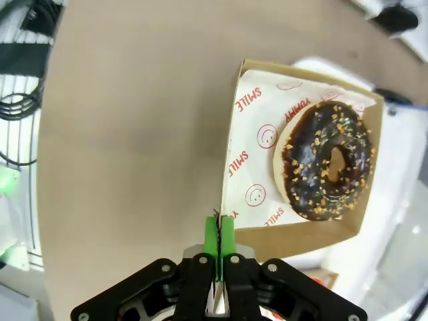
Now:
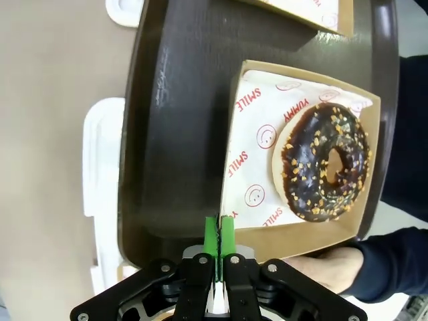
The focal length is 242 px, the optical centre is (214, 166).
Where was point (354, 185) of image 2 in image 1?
moved
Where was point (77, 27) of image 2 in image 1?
out of view
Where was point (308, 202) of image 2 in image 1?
moved
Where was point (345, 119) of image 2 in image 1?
moved
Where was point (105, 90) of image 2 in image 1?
[295, 51]
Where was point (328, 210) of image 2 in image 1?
moved
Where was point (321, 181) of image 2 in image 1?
moved
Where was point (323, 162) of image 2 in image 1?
moved
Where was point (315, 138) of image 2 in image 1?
moved
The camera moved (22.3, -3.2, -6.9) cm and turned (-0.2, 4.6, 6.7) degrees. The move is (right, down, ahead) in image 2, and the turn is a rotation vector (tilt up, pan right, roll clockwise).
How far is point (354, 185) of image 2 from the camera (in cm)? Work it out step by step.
Same point in image 1: it moved, so can't triangulate
Depth ~ 16.2 cm
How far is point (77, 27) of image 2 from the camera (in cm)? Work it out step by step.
Same point in image 1: out of view, so can't triangulate
Depth ~ 28.8 cm
